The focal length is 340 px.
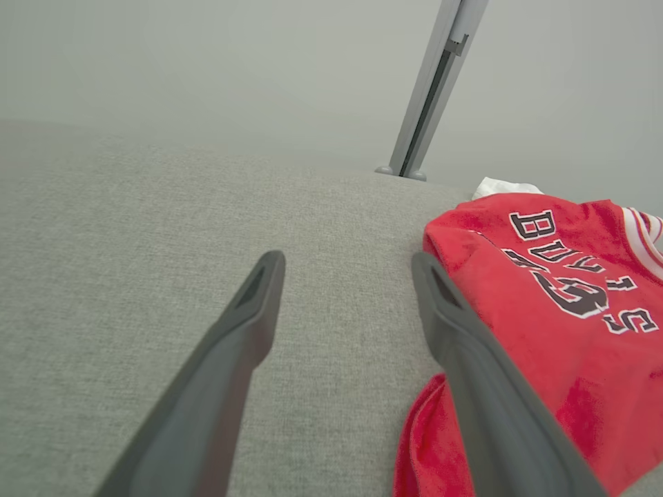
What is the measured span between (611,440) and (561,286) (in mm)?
101

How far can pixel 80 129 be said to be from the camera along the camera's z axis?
363 millimetres

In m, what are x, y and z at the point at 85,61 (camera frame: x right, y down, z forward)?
(-0.407, -0.309, 0.564)

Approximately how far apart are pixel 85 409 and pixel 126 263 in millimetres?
91

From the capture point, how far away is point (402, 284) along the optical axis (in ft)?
0.78

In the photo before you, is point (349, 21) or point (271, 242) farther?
point (349, 21)

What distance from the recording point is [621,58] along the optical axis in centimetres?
54.7

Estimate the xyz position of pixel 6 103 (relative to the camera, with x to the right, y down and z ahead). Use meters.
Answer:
(-0.577, -0.258, 0.609)

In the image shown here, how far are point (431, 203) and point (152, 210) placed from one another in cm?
25.8

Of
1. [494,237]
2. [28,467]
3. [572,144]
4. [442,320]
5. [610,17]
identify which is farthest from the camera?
[572,144]

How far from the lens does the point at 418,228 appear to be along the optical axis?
11.81 inches

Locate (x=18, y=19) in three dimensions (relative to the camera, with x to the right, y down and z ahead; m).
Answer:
(-0.489, -0.357, 0.522)

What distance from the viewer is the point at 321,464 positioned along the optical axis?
14.9 cm

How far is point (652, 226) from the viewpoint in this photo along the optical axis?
1.019 ft

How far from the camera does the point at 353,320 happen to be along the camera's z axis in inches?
8.18

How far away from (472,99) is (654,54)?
1.128 ft

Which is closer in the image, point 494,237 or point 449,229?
point 449,229

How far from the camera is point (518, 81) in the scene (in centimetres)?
58.1

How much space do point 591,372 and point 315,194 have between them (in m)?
0.25

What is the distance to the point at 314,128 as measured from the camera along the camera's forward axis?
63.8 cm

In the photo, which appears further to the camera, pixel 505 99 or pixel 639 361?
pixel 505 99

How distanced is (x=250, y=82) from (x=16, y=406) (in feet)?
1.85

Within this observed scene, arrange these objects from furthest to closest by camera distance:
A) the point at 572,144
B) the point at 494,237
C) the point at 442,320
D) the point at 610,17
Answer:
the point at 572,144
the point at 610,17
the point at 494,237
the point at 442,320
